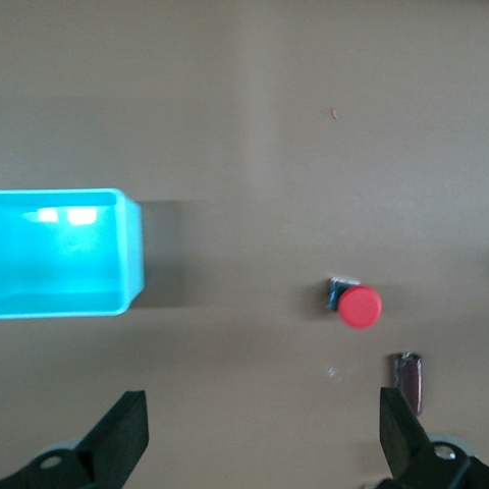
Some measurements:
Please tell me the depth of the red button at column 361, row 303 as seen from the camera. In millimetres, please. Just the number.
345
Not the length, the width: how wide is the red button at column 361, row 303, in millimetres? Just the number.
37
